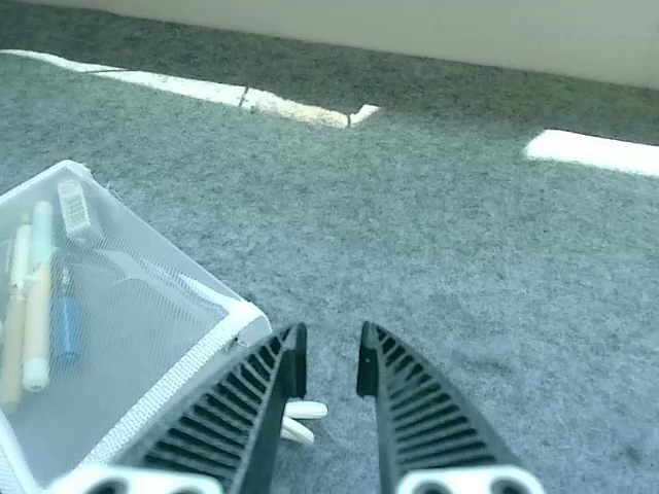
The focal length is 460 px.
How much farther point 351,60 is than point 263,307 from the camera: 18.8 cm.
Measured from the camera, point 198,425 is 8.9 cm away.
Point 608,131 is at a depth of 41.0 cm.
The range from the camera to point 132,420 is 16.7 cm.
The distance of point 351,60 from point 526,23 is about 16.7 cm.
The camera sees point 526,23 at a depth of 43.5 cm.
